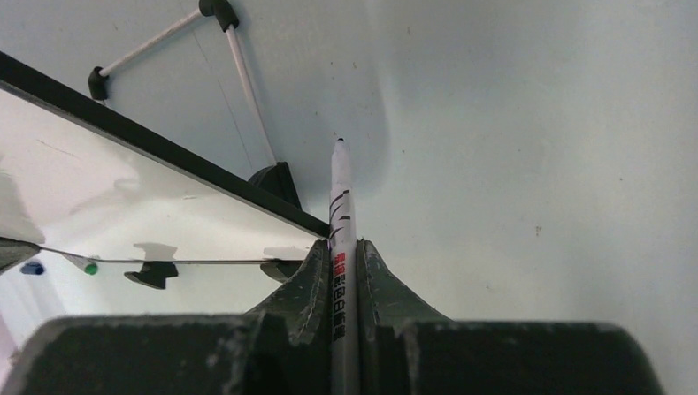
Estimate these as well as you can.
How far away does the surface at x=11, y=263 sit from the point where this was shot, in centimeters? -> About 29.2 cm.
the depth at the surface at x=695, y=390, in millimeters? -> About 154 mm.
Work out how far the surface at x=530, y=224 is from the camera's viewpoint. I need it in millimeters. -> About 167 mm.
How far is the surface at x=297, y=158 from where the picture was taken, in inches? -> About 8.6 in.
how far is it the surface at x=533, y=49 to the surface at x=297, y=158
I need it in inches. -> About 5.1 in.
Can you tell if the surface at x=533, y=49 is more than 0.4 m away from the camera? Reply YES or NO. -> NO.
